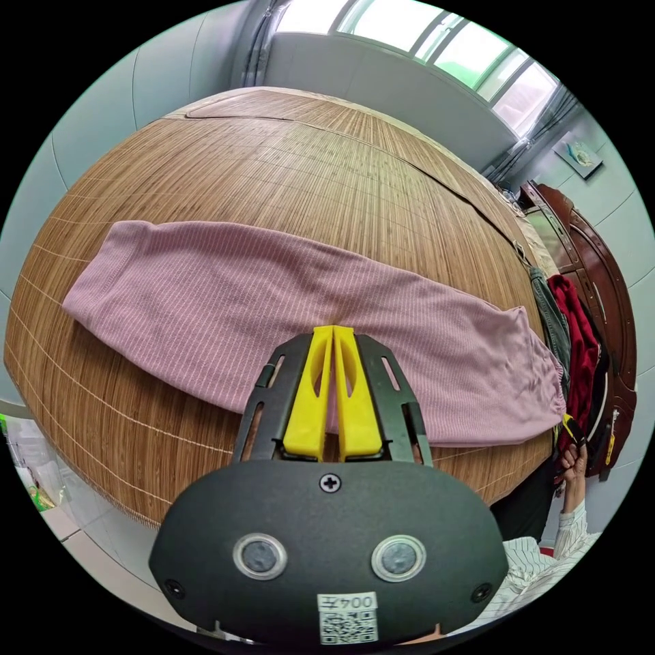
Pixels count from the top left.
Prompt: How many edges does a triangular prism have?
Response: Nine

Prompt: the depth at the spot at pixel <187, 437> in inches?
Response: 4.8 inches

Prompt: Any idea how far the spot at pixel <447, 383> is from the spot at pixel <455, 269> in inches?
Response: 8.7 inches

Prompt: How far is it from the bamboo mat at <307, 177> over to the pink pants at <293, 321> in inches?
Response: 10.2 inches

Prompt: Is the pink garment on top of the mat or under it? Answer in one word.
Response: On

Prompt: Can you tell if the pink pants at <293, 321> is closer to the camera than the bamboo mat at <307, 177>? True or false?
Response: true

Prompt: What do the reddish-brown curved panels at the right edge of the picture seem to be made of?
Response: Wood

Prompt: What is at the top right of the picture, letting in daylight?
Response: A window

